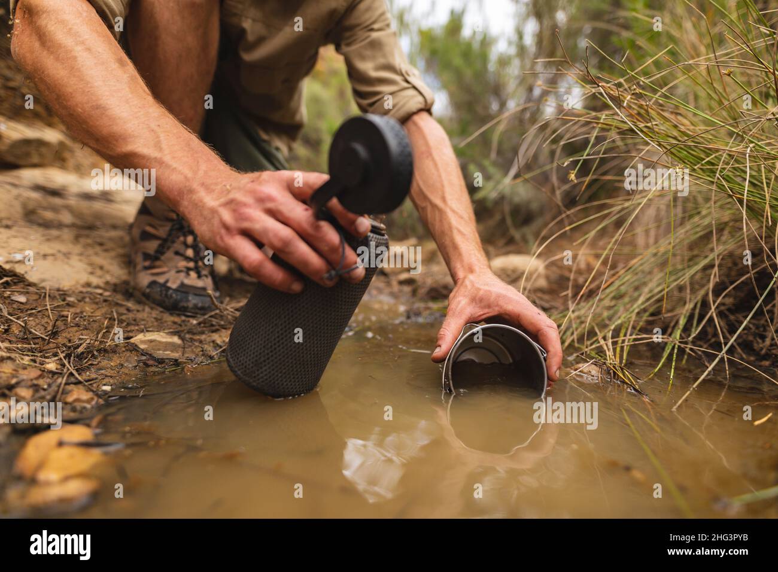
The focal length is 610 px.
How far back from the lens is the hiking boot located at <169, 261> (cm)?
Around 77.0 centimetres.
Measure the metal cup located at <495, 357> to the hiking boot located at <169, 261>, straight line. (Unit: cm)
Around 42.5 centimetres.
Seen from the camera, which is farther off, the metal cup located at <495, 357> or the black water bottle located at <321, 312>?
The metal cup.
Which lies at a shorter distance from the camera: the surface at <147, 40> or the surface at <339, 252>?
The surface at <339, 252>.
